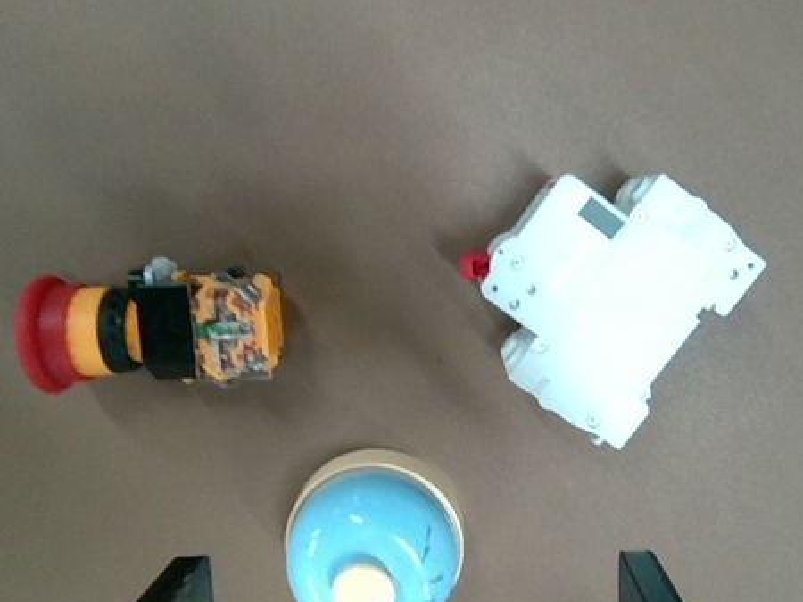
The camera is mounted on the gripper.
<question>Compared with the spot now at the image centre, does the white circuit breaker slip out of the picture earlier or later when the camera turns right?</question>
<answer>Later</answer>
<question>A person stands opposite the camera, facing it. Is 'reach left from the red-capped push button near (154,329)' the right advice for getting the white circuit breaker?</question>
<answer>Yes</answer>
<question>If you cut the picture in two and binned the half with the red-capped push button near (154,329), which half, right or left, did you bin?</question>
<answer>Left</answer>
